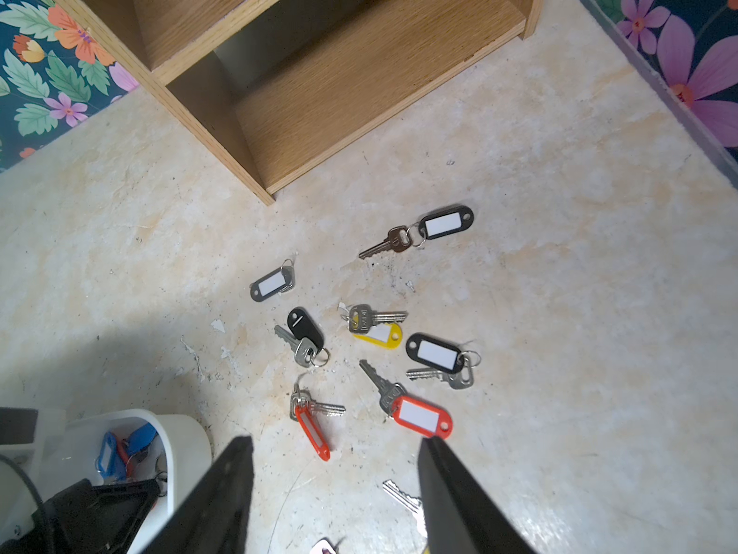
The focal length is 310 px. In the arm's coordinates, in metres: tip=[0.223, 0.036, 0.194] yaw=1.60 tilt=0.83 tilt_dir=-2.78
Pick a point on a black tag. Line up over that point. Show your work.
Black tag: at (301, 325)
Where the gripper would land: (402, 408)
Offset right in the picture ≈ -0.092 m
Offset up in the picture ≈ 0.069 m
Picture right, in the arm's axes = (cos(yaw), sin(yaw)) = (cos(1.60), sin(1.60)) = (-0.029, 1.000)
Picture up, in the arm's axes = (-sin(yaw), cos(yaw)) = (-1.000, -0.029)
Move = offset right × picture right + offset up × picture up = -0.092 × (-0.029, 1.000) + 0.069 × (-1.000, -0.029) = (-0.066, -0.094) m
New position = tip + move = (0.223, 0.036) + (-0.066, -0.094) = (0.157, -0.058) m
Length of the move = √((-0.066)² + (-0.094)²) = 0.115 m
Lined up to begin with (within 0.02 m)? 0.115 ≥ 0.02, so no
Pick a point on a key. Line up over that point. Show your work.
Key: at (398, 241)
Where the gripper would land: (402, 408)
Offset right in the picture ≈ 0.005 m
Offset up in the picture ≈ 0.140 m
Picture right, in the arm's axes = (cos(yaw), sin(yaw)) = (cos(1.60), sin(1.60)) = (-0.029, 1.000)
Picture up, in the arm's axes = (-sin(yaw), cos(yaw)) = (-1.000, -0.029)
Move = offset right × picture right + offset up × picture up = 0.005 × (-0.029, 1.000) + 0.140 × (-1.000, -0.029) = (-0.140, 0.001) m
New position = tip + move = (0.223, 0.036) + (-0.140, 0.001) = (0.083, 0.037) m
Length of the move = √((-0.140)² + 0.001²) = 0.140 m
Lined up to begin with (within 0.02 m)? 0.140 ≥ 0.02, so no
